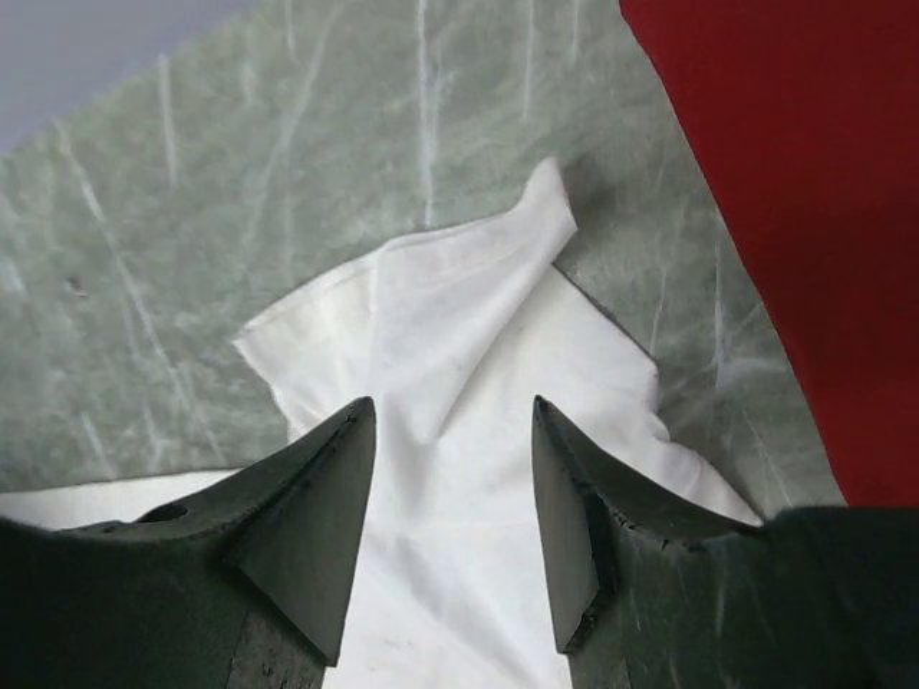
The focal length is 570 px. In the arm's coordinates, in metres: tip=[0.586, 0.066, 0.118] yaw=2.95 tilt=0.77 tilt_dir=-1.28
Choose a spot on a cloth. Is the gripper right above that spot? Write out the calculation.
Cloth: pixel (793, 92)
Where the gripper would land: (552, 345)
Gap right in the image ~ 0.076 m
Gap up in the image ~ 0.081 m
Image right, in the arm's axes = (cos(yaw), sin(yaw)) = (cos(2.95), sin(2.95)) = (-0.982, 0.190)
Image up, in the arm's axes = (-sin(yaw), cos(yaw)) = (-0.190, -0.982)
Move = gap right * image right + gap up * image up = 0.076 * (-0.982, 0.190) + 0.081 * (-0.190, -0.982) = (-0.090, -0.065) m
Target = tip + move = (0.586, 0.066) + (-0.090, -0.065) = (0.496, 0.001) m
Length of the move = sqrt((-0.090)**2 + (-0.065)**2) = 0.111 m
Lined up (within 0.02 m)? 0.111 >= 0.02, so no
